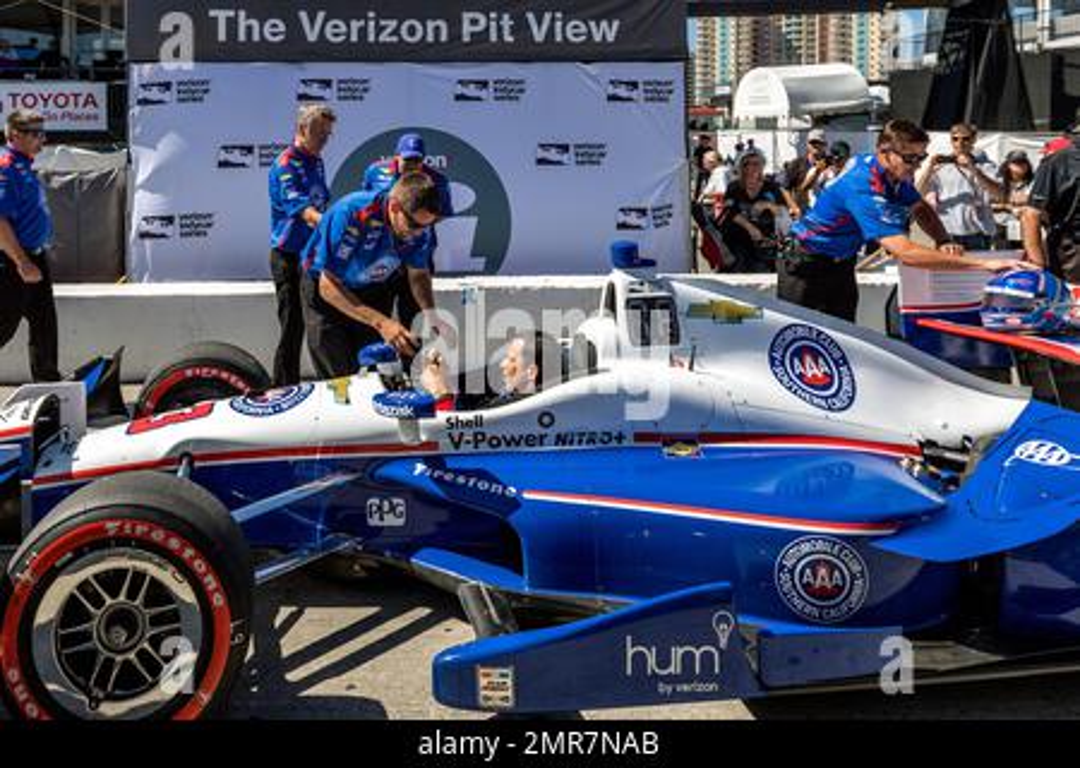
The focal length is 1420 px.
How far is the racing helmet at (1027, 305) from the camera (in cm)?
587.5
